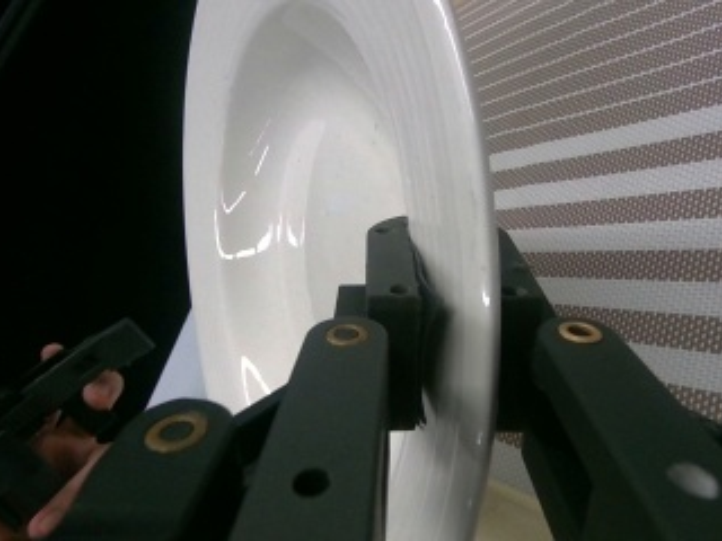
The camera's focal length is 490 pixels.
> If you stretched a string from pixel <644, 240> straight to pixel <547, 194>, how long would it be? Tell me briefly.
They're about 54 millimetres apart.
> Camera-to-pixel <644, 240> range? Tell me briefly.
Maybe 169 millimetres.
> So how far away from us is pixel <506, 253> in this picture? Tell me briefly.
The camera is 97 millimetres from pixel <506, 253>.
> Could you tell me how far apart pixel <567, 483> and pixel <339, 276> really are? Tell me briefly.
About 125 millimetres, straight-line.
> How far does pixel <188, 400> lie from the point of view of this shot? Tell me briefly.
The camera is 65 millimetres from pixel <188, 400>.
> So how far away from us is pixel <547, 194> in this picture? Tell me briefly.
That's 214 millimetres.
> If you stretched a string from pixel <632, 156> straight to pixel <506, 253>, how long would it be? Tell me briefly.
About 127 millimetres.
